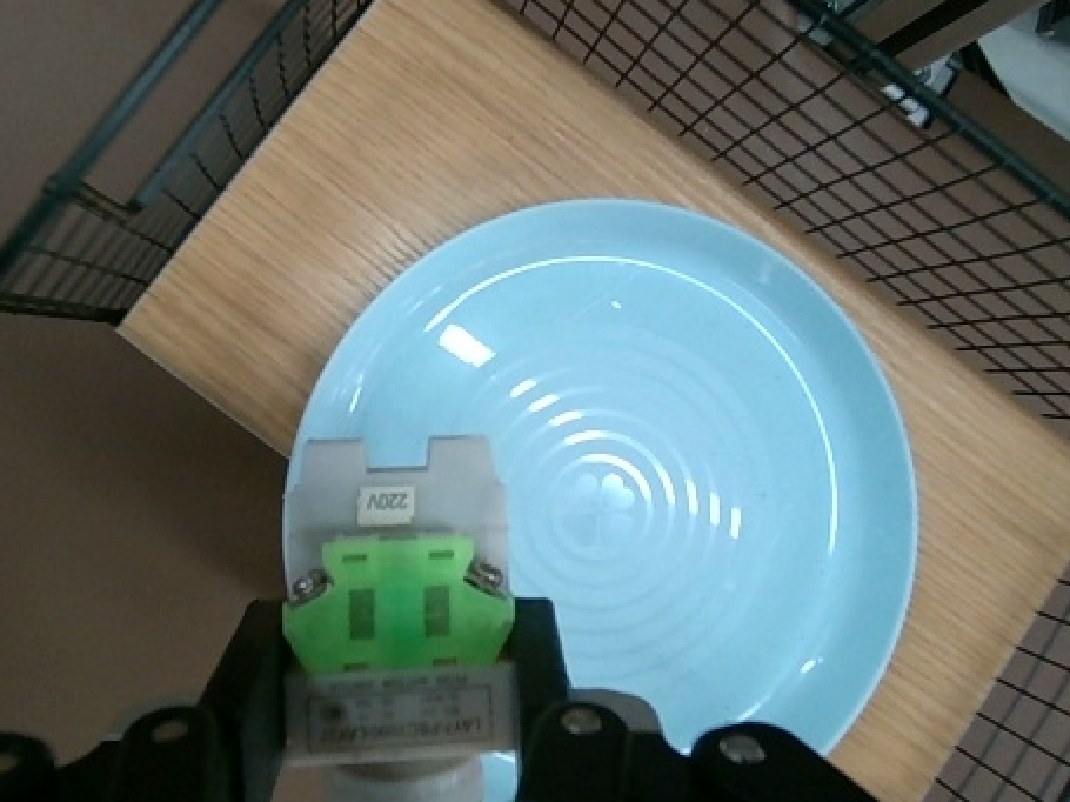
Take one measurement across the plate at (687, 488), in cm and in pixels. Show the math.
Physical size ~ 17.9 cm
Edge pixels: (397, 278), (902, 619)
Apparent size = sqrt((902 - 397)**2 + (619 - 278)**2) = 609 px
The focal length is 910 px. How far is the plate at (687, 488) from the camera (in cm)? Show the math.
Depth = focal length * physical size / apparent size = 910 * 17.9 / 609 = 26.7 cm
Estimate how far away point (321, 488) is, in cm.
15.4
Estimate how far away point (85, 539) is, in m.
0.42
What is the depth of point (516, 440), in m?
0.28
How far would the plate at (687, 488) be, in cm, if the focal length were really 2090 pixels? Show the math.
Depth = focal length * physical size / apparent size = 2090 * 17.9 / 609 = 61.4 cm
